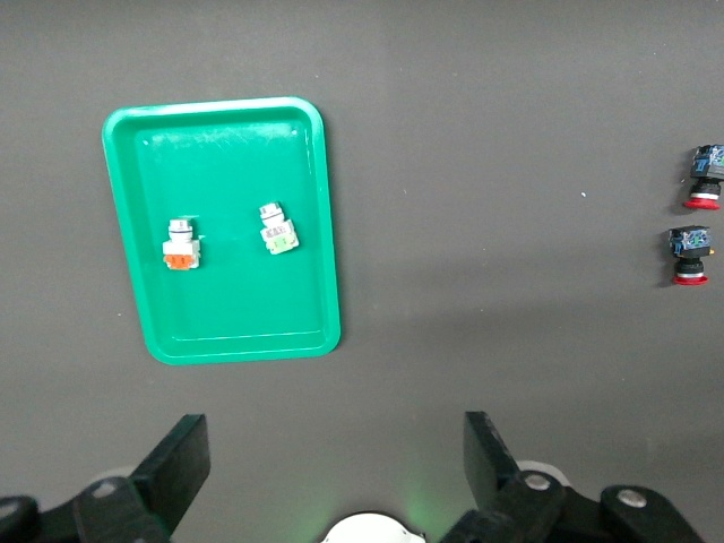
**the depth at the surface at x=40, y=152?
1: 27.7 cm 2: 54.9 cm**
2

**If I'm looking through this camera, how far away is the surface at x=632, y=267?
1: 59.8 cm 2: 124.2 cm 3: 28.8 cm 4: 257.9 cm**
1

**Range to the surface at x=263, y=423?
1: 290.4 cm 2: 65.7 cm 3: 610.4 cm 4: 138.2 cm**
2

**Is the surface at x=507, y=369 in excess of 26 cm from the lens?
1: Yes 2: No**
1

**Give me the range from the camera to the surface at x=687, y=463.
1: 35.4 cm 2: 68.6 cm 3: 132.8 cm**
2

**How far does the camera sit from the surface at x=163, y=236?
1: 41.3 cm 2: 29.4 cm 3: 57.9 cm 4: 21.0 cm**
3

